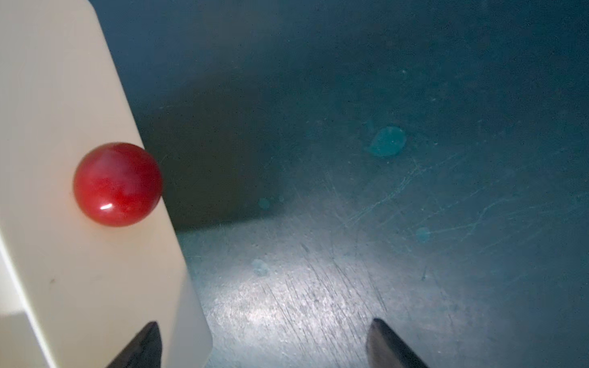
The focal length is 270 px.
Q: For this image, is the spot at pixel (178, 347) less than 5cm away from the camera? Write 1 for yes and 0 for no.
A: 0
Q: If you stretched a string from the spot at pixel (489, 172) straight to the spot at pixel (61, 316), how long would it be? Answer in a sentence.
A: The real-world distance between the spot at pixel (489, 172) and the spot at pixel (61, 316) is approximately 19.5cm.
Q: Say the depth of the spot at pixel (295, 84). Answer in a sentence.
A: The z-distance from the camera to the spot at pixel (295, 84) is 17.0cm.
